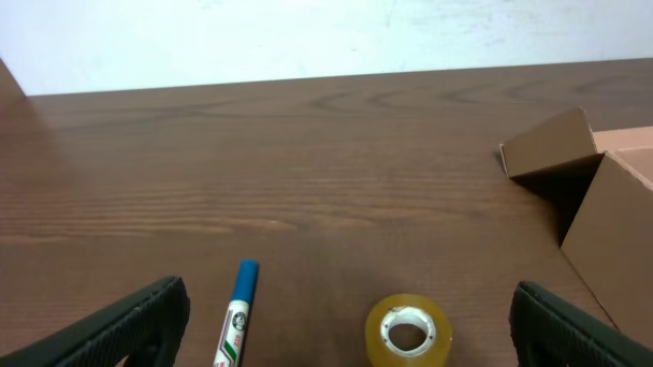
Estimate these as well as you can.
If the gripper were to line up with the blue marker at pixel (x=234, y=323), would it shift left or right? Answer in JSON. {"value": "left"}
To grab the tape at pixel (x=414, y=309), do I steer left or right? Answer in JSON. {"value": "right"}
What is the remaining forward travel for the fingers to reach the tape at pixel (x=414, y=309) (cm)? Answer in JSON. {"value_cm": 10.2}
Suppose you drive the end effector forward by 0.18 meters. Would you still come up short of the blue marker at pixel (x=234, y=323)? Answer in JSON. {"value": false}
